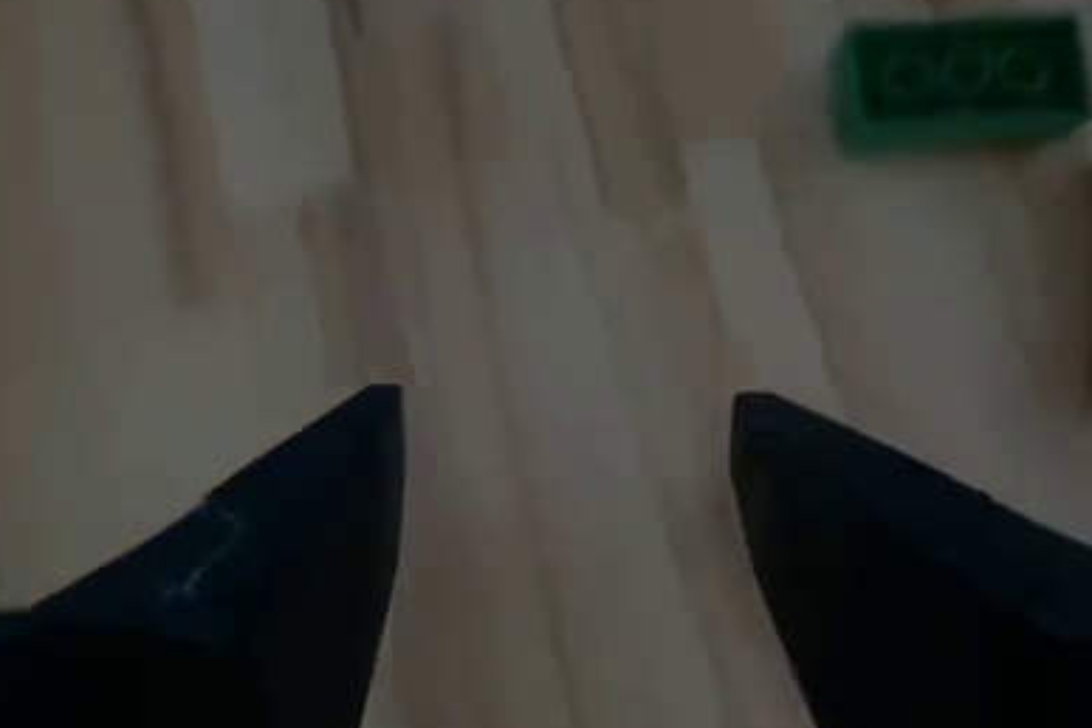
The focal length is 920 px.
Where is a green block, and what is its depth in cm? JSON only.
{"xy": [963, 74], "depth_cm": 25.9}
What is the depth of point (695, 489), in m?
0.258
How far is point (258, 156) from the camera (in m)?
0.298
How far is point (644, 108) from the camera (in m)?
0.287
